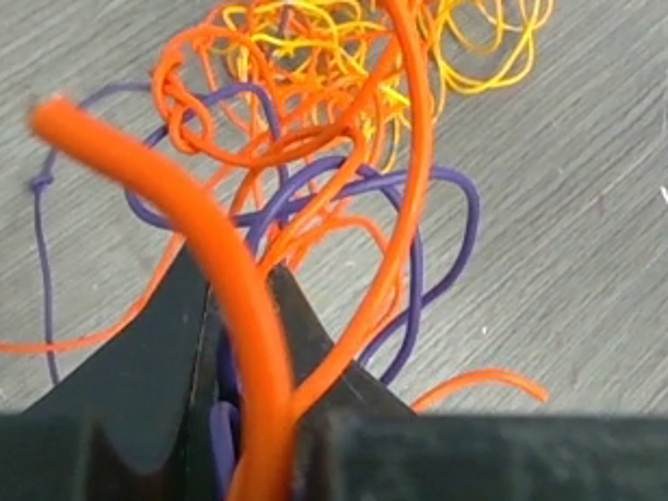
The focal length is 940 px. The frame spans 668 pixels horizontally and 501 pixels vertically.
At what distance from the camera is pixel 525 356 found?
1.208ft

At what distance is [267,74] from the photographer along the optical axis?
1.089 feet

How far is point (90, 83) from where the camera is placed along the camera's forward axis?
310mm

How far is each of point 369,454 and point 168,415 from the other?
0.149 feet

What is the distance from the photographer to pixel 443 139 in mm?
368

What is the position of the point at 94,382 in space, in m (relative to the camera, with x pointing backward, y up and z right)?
(-0.091, -0.013, -0.023)

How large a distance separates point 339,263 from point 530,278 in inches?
3.22

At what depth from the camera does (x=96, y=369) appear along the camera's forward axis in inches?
3.72

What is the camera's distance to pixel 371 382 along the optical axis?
0.096m

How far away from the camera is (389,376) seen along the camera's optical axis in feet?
1.091

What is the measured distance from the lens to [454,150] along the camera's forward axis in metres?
0.369

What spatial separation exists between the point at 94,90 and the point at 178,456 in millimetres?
252

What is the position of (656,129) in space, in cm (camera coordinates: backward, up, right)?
(-41.5, 5.4, 13.9)

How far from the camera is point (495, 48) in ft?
1.265

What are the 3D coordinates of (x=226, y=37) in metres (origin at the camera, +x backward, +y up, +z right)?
(-0.331, 0.077, -0.039)

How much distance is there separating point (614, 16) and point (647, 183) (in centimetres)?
7.6
